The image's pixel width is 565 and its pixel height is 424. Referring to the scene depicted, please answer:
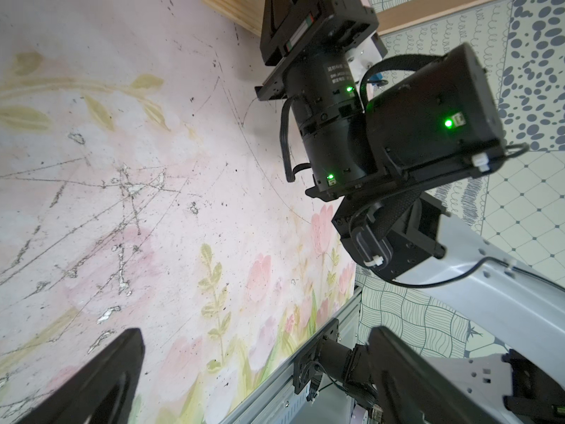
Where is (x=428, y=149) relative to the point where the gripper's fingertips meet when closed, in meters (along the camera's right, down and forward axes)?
(0.104, -0.087, 0.070)

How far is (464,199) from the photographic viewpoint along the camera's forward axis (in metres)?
0.651

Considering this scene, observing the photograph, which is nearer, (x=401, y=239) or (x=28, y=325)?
(x=28, y=325)

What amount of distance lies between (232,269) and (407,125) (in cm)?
22.8

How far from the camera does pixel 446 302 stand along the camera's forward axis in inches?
9.40

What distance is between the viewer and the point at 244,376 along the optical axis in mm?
338

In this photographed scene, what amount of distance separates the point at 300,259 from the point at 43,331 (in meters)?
0.349

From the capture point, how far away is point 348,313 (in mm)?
704

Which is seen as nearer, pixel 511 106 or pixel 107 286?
pixel 107 286

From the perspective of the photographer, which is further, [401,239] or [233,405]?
[233,405]

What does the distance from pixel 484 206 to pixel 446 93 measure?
2.046ft

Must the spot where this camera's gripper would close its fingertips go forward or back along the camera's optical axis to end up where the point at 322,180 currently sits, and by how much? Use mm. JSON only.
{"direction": "forward", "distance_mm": 114}

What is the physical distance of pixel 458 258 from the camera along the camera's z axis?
213 mm

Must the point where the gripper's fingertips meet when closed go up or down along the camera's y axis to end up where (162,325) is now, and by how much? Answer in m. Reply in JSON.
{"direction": "down", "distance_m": 0.054}

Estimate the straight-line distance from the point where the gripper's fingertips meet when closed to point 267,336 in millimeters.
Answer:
311

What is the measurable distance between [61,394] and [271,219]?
0.296 meters

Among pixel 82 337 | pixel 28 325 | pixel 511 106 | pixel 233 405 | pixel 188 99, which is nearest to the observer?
pixel 28 325

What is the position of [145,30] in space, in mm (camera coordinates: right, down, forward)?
(-111, -137, 177)

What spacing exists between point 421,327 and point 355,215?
0.678 meters

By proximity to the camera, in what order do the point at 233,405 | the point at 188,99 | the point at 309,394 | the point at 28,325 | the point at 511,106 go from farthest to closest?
the point at 511,106 > the point at 309,394 > the point at 233,405 > the point at 188,99 > the point at 28,325

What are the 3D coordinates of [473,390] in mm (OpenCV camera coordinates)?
(219, 193, 308)

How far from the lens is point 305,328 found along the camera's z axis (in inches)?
19.11

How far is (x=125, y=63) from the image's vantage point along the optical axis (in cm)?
16.8

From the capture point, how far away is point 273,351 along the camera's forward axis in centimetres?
39.6

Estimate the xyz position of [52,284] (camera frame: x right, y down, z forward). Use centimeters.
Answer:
(-15.8, 4.7, 14.7)

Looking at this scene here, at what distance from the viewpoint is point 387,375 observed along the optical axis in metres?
0.090

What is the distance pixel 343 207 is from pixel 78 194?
21.0cm
